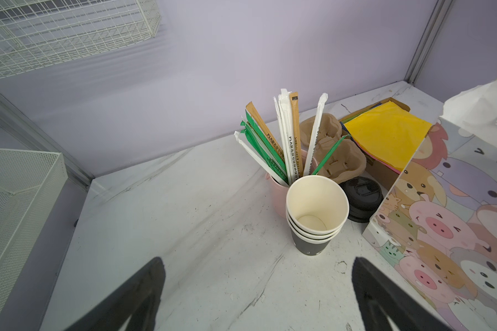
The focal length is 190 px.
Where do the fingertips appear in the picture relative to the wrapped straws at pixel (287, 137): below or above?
Below
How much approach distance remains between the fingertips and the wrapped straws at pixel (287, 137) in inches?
Approx. 11 in
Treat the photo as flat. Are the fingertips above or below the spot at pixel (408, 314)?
Above
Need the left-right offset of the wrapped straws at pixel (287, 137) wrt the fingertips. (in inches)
Right: 2 in
